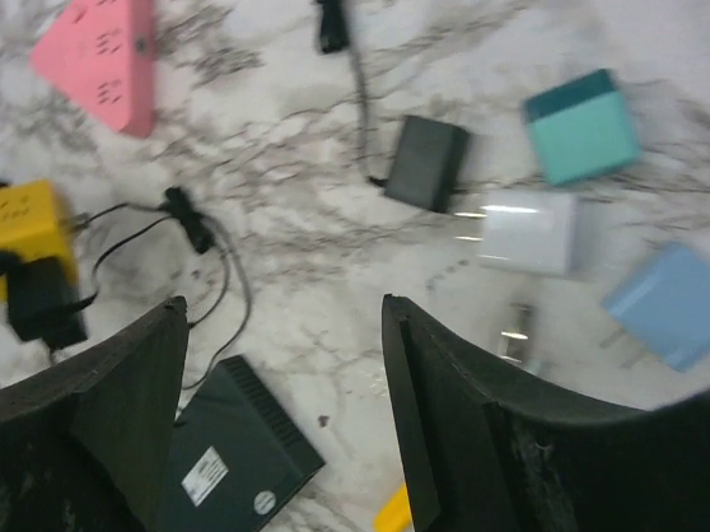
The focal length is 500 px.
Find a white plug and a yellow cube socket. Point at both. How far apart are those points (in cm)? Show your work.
White plug: at (529, 225), depth: about 24.0 cm
Yellow cube socket: at (20, 219), depth: about 33.1 cm
Difference across the image: about 29.9 cm
Depth difference = 33.1 - 24.0 = 9.1 cm
Distance = sqrt(difference across the image^2 + depth difference^2) = sqrt(29.9^2 + 9.1^2) = 31.3 cm
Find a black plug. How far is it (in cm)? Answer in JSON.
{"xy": [177, 205], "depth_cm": 39.4}
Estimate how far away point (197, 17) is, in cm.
40.1
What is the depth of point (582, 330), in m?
0.252
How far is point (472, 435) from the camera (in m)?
0.070
